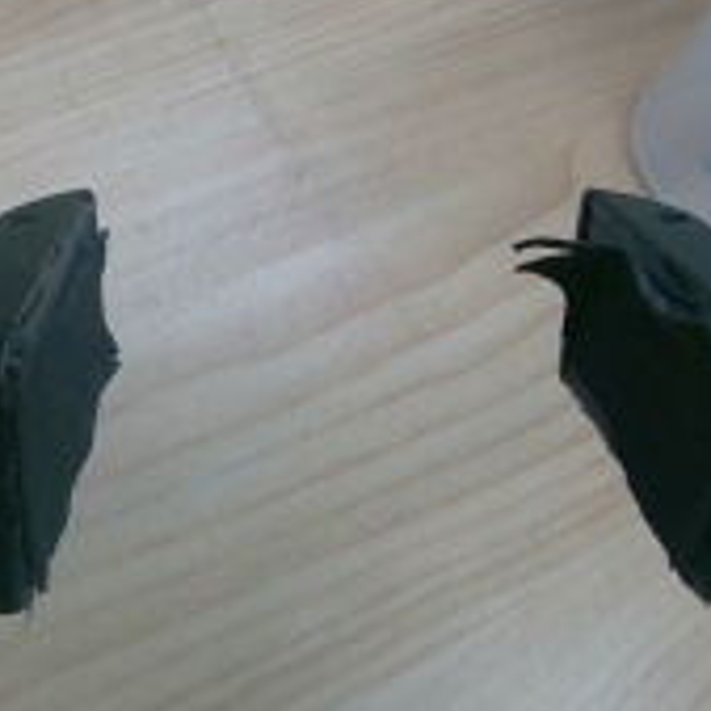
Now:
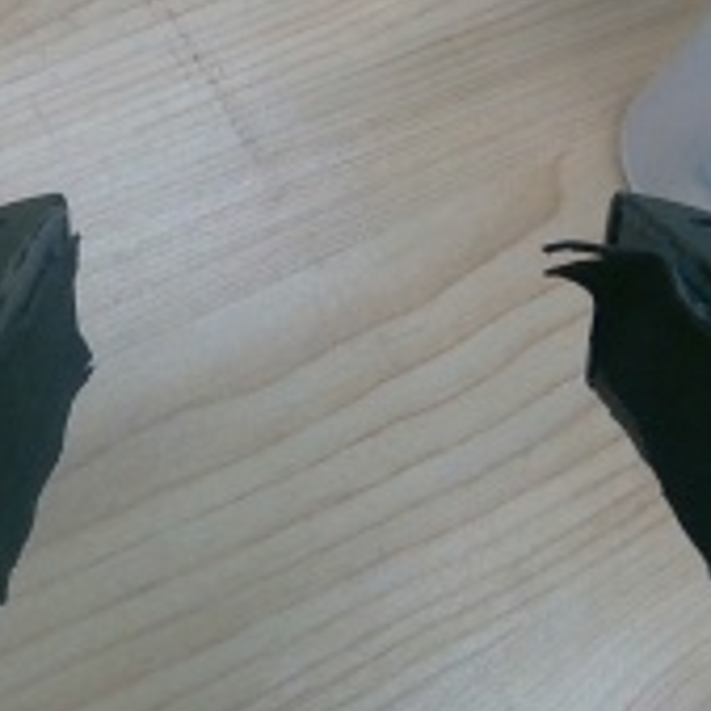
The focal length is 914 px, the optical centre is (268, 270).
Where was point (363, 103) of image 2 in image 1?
[382, 89]
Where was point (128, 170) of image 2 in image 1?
[153, 145]
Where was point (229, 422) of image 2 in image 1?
[249, 384]
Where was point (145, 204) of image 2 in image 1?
[169, 176]
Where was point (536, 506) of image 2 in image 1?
[553, 475]
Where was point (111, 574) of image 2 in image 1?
[131, 526]
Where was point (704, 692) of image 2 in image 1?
out of view
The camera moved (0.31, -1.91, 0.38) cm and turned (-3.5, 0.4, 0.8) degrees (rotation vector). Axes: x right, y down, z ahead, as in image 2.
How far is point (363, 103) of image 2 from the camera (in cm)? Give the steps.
In image 1: (382, 89)
Lens distortion: small
Without the rotation = (382, 89) rotated by (3.5, -0.4, -0.8) degrees = (374, 29)
Parallax in y = 29 - 103 = -74 px
Pixels from centre = 29 - 270 = -241 px
Depth = (focal length × move down - pixels from centre × move ahead) / parallax = (914 × (-1.91) - (-241) × 0.38) / (-74) = (-1745.74 - (-91.58)) / (-74) = -1654.16 / (-74) = 22.4 cm
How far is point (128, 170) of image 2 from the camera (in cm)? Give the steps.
In image 1: (153, 145)
Lens distortion: small
Without the rotation = (153, 145) rotated by (3.5, -0.4, -0.8) degrees = (143, 89)
Parallax in y = 89 - 170 = -81 px
Pixels from centre = 89 - 270 = -181 px
Depth = (focal length × move down - pixels from centre × move ahead) / parallax = (914 × (-1.91) - (-181) × 0.38) / (-81) = (-1745.74 - (-68.78)) / (-81) = -1676.96 / (-81) = 20.7 cm
